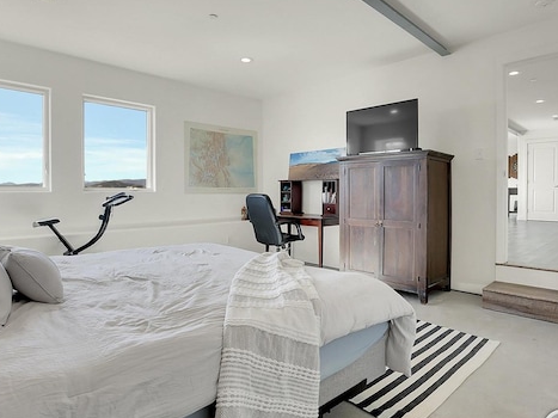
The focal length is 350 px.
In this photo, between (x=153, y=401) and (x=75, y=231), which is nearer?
(x=153, y=401)

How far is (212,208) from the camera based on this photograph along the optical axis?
541 cm

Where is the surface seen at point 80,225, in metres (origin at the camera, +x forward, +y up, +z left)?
(4.30, -0.19, 2.29)

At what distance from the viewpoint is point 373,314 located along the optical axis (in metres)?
1.57

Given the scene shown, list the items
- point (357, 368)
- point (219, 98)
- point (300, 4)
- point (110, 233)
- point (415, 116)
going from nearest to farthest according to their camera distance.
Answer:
1. point (357, 368)
2. point (300, 4)
3. point (415, 116)
4. point (110, 233)
5. point (219, 98)

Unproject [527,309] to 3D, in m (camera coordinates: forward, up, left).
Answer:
(2.80, -0.86, -2.11)

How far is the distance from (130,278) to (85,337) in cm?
76

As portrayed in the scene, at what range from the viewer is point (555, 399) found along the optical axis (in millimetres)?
1667

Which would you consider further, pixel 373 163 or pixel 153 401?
pixel 373 163

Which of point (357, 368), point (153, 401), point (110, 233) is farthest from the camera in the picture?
point (110, 233)

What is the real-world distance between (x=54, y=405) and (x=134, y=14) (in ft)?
10.6

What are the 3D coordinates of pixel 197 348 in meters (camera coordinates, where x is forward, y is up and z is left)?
(1.11, -0.44, 0.25)

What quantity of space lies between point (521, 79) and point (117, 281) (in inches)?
226

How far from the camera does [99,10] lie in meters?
3.14

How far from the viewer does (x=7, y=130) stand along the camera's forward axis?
13.1 ft

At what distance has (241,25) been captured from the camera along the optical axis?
3.35 metres

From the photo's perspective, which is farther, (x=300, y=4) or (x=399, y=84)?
(x=399, y=84)

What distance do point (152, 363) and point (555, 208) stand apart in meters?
9.84

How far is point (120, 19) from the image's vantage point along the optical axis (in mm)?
3290

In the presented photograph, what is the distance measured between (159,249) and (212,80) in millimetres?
3056

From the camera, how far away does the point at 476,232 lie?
3525mm

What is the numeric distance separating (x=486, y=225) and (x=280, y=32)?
2.84m

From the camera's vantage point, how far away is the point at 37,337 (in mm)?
1123
